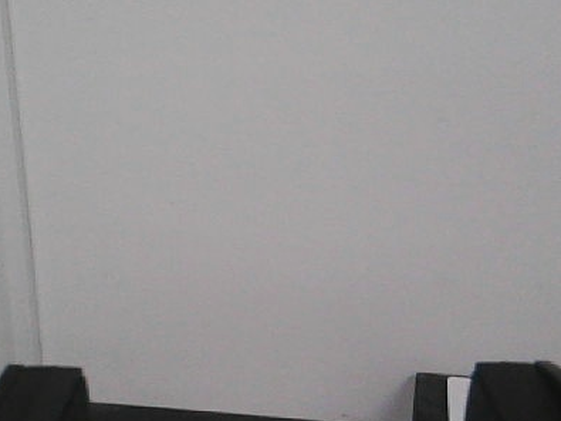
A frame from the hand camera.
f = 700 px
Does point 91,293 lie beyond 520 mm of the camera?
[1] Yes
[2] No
1
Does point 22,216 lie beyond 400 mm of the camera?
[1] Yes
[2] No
1
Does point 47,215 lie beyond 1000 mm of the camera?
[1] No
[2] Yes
1
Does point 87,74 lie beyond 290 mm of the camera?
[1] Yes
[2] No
1
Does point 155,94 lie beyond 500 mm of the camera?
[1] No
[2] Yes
2
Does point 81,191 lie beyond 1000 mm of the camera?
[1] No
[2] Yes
1
